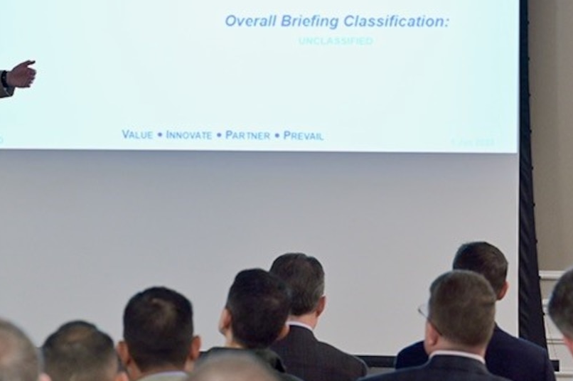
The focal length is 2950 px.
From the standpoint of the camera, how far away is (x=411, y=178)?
13.4m

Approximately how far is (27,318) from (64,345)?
826cm

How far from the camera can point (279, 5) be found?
43.6 feet

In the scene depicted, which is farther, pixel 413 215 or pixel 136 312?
pixel 413 215

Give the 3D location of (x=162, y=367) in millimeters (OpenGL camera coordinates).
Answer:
(-280, -400, -6682)

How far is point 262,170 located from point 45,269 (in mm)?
1138

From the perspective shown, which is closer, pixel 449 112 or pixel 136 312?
pixel 136 312

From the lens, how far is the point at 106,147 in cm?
1349

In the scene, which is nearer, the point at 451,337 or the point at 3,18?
the point at 451,337

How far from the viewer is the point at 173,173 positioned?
13.7 meters

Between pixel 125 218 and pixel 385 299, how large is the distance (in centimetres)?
129

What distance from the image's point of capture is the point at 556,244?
13410mm

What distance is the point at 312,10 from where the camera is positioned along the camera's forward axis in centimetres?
1323

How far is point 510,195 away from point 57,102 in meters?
2.11

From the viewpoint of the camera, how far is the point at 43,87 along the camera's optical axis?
13.5m

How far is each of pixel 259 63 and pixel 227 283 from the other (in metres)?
1.02

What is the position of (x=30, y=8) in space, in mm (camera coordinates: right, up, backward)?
(-1174, 838, -13538)

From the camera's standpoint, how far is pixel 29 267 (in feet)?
45.2

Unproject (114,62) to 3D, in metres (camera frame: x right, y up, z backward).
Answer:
(-0.78, 0.58, -13.44)

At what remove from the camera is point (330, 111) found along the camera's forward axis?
43.3 feet

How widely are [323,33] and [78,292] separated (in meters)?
1.71
